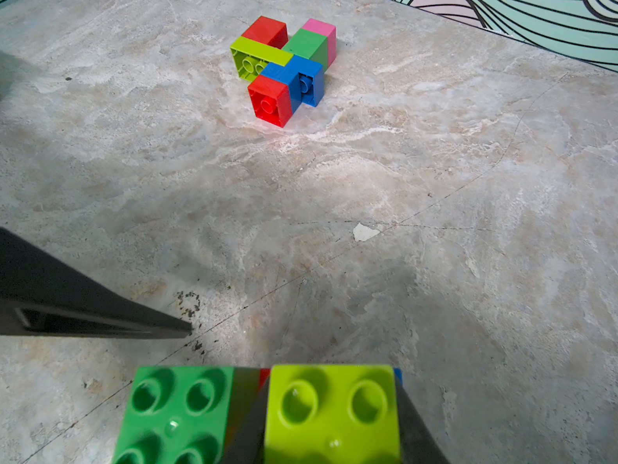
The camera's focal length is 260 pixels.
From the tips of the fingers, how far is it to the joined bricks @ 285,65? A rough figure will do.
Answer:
10 in
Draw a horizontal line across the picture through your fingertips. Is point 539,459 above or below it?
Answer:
below
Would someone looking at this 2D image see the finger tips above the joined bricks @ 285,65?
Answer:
no
